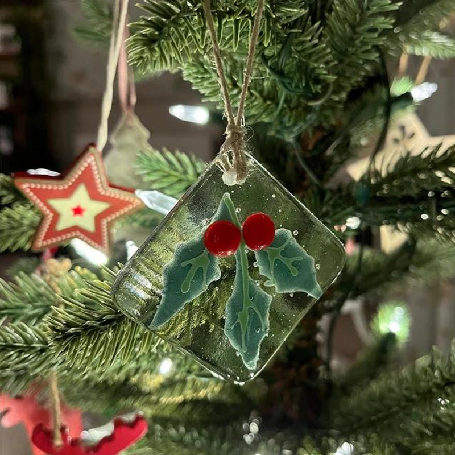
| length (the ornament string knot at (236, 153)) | 2.2 centimetres |
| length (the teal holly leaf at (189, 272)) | 5.7 centimetres |
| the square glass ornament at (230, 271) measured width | 6.8 centimetres |
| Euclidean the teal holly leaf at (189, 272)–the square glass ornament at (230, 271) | 1.7 centimetres |
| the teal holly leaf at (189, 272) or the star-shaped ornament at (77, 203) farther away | the star-shaped ornament |
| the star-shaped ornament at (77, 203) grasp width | 4.7 centimetres |
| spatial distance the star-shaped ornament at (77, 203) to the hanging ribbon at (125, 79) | 10.1 centimetres |
